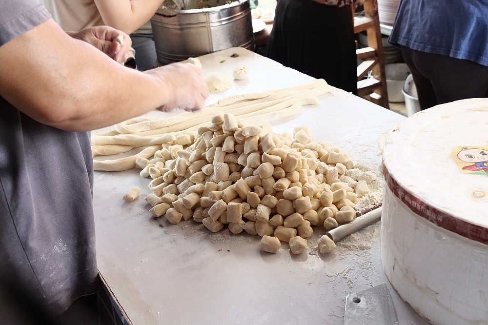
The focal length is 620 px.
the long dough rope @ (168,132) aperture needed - 0.1 feet.
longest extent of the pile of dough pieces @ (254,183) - 1.6 feet.
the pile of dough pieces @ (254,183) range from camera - 4.3 feet.
